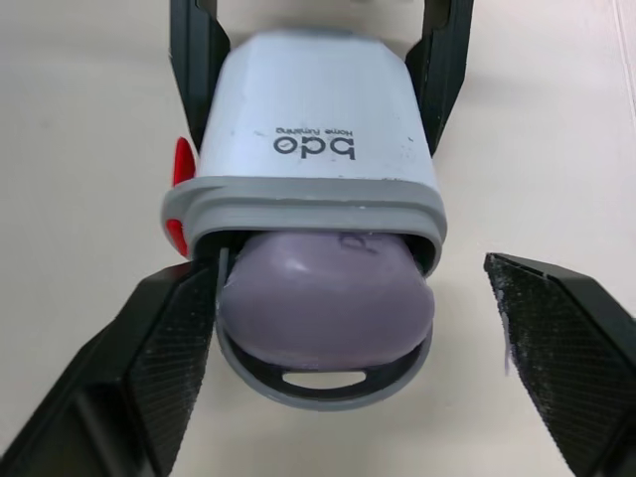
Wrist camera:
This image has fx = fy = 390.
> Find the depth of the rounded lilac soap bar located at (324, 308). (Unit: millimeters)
approximately 84mm
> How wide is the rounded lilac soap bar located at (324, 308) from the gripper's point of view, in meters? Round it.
approximately 0.03m
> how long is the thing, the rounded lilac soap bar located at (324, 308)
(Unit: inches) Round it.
approximately 2in
